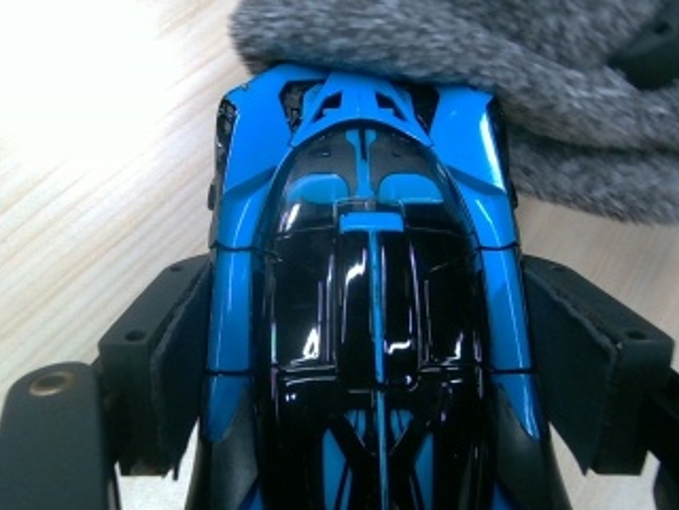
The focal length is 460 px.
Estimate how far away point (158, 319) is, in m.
0.07
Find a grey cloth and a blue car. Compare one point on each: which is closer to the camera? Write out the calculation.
Grey cloth: pixel (620, 147), depth ≈ 12.1 cm
Blue car: pixel (372, 411), depth ≈ 6.5 cm
Comparison: 6.5 < 12.1
Answer: blue car
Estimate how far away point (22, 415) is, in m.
0.06
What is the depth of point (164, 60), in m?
0.24
